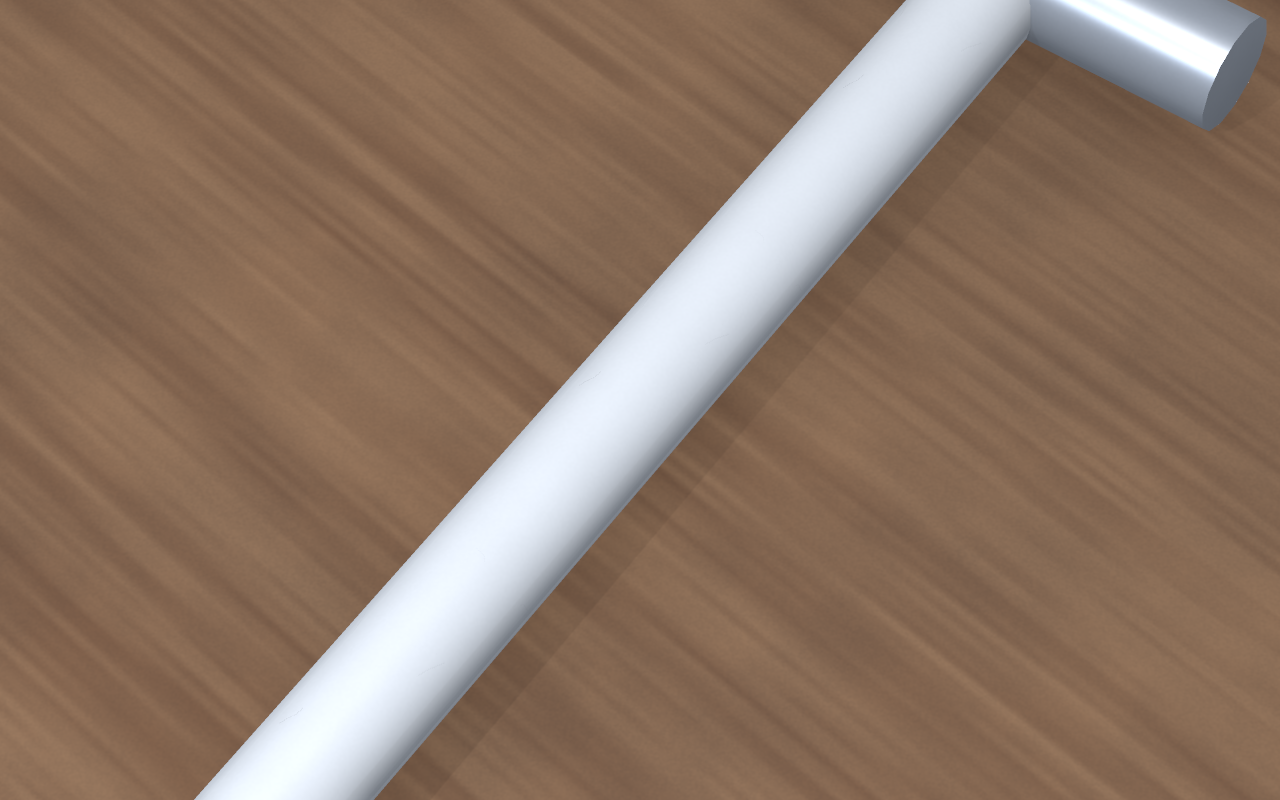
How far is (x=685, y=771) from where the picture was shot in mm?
672

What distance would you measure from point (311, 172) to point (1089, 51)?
0.551ft

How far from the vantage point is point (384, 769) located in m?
0.656

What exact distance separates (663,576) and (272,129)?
14.3 centimetres

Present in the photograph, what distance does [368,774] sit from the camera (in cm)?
65.2

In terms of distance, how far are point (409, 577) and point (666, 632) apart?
54 mm

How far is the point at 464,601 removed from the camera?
66.7 cm

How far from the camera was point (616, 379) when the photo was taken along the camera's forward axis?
0.695 meters

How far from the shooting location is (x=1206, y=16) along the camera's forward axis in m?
0.746

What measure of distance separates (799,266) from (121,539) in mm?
146

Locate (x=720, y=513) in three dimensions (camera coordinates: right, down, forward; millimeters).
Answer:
(16, 23, 706)

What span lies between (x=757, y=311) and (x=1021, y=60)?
0.104m

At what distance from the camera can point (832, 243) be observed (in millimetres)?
725

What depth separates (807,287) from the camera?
0.723 metres

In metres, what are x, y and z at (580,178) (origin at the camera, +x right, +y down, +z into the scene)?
(-0.013, -0.047, 0.757)

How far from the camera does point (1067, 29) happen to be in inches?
29.80

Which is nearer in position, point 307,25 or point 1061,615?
point 1061,615

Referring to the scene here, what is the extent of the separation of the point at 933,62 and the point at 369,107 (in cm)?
12.3

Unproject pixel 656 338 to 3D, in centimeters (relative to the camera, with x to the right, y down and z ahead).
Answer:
(0.3, -1.2, 70.0)

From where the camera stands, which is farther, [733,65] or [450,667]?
[733,65]
